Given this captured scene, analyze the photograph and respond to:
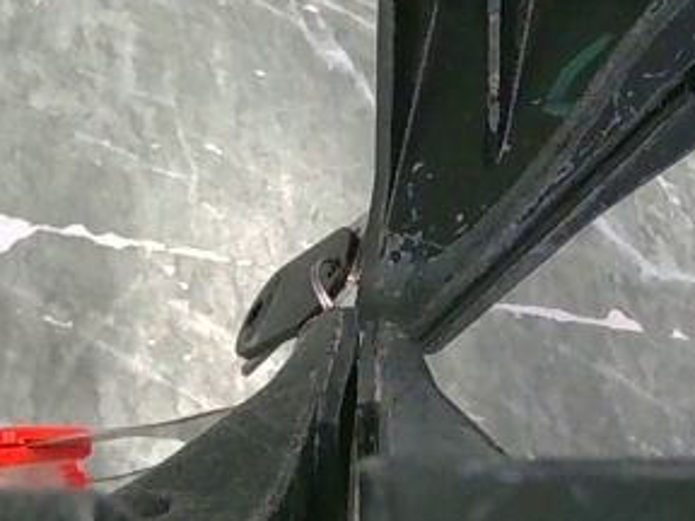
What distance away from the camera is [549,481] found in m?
0.03

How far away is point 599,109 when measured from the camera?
0.489ft

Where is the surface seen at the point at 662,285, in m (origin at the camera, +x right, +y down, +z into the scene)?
(0.164, 0.013, 0.486)

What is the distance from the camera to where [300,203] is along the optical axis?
0.42m

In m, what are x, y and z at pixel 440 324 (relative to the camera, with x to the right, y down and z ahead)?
(0.016, 0.011, 0.166)

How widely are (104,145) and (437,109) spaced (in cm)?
24.4

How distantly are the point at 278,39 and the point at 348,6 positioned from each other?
4.7 cm

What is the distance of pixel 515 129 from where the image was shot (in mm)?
163

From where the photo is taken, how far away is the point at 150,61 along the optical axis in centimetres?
41.0

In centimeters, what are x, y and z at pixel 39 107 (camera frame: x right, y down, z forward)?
(-12.2, -6.1, 38.3)

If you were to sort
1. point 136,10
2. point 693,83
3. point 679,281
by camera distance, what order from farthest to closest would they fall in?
1. point 679,281
2. point 136,10
3. point 693,83

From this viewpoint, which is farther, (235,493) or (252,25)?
(252,25)

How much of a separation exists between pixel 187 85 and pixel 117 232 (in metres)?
0.08

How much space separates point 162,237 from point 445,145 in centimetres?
23.5

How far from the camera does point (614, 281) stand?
0.47 meters

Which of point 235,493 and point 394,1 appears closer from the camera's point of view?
point 235,493

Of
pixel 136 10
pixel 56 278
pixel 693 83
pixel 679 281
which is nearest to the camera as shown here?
pixel 693 83

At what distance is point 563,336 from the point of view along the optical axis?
44.9 cm

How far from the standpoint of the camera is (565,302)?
1.498 feet

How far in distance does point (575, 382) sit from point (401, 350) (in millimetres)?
338

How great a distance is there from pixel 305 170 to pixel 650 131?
27.5cm

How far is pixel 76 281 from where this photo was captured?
366 millimetres
